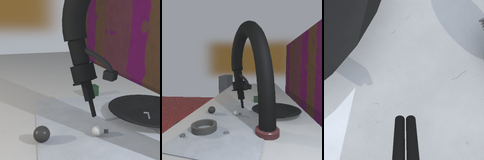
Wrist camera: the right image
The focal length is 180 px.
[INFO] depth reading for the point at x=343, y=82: 0.128m
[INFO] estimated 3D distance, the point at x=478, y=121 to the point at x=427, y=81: 0.050m
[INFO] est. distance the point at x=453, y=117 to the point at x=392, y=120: 0.046m
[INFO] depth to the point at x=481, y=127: 0.136m
